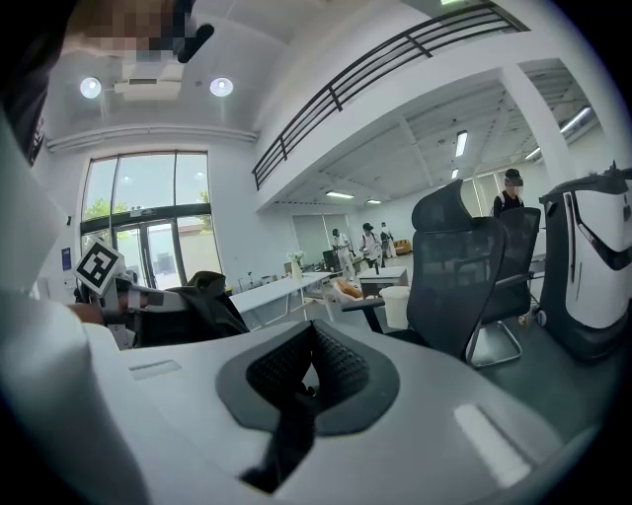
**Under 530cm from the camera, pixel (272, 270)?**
Yes.

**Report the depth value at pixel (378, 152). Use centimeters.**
It's about 255.9cm away.

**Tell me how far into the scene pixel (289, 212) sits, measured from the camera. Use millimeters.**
Roughly 4804mm from the viewpoint.

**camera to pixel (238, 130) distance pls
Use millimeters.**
The depth is 3243mm.

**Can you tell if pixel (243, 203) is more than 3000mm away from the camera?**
Yes.

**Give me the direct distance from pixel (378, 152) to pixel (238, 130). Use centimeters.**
Around 368.2cm.

